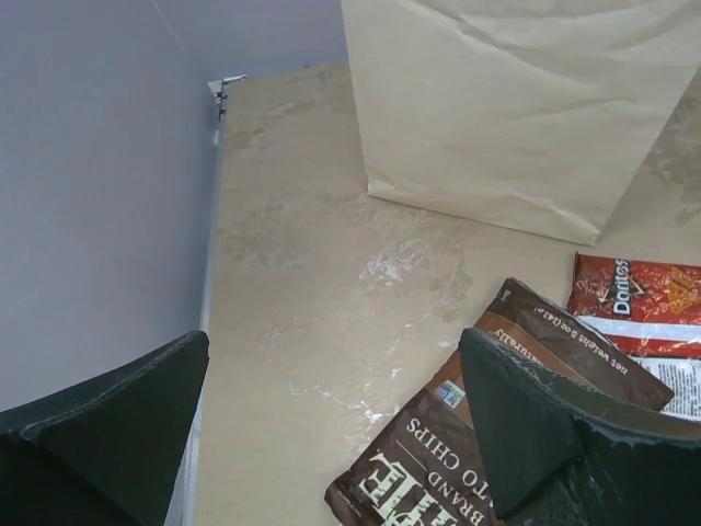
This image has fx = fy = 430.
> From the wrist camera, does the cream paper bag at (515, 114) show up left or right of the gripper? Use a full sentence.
The cream paper bag at (515, 114) lies to the gripper's right.
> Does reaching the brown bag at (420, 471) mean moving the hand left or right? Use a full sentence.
In this image, the brown bag at (420, 471) sits on the gripper's right.
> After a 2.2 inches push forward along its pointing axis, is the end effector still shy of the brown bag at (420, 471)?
No.
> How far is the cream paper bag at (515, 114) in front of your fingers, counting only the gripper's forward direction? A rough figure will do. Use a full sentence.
Measured along the approach axis, the fingertips are short of the cream paper bag at (515, 114) by 9 inches.
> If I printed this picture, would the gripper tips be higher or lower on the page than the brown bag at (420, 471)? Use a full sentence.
The gripper tips are higher in the picture.
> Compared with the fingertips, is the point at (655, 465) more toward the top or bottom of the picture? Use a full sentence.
The point at (655, 465) is nearer the bottom of the picture than the fingertips.
